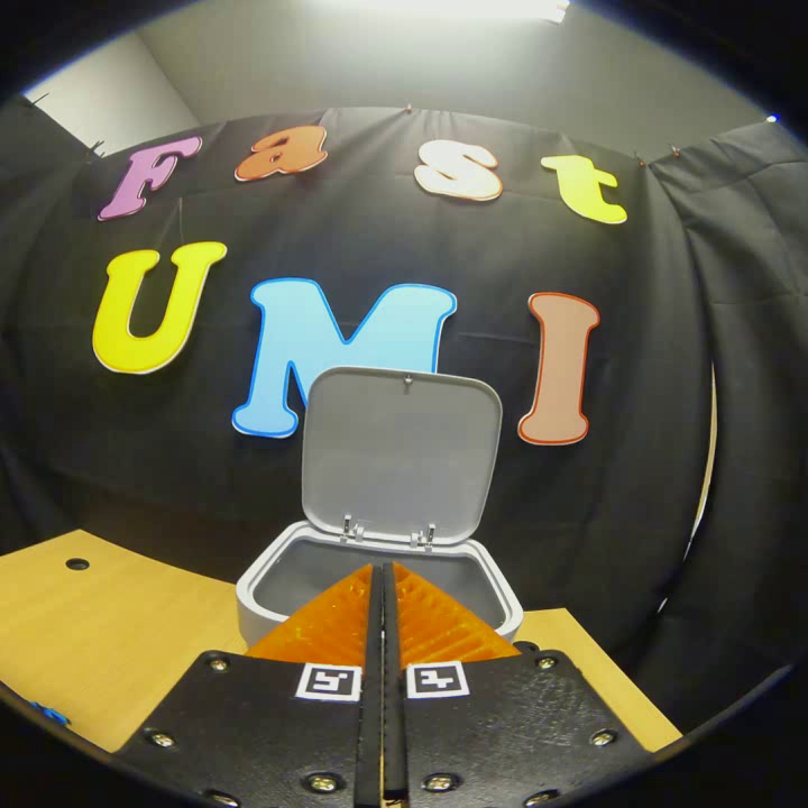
* **width (the lid located at column 404, row 424) (centimeters):** 18.6
* **viewer distance to the lid located at column 404, row 424 (centimeters):** 32.9
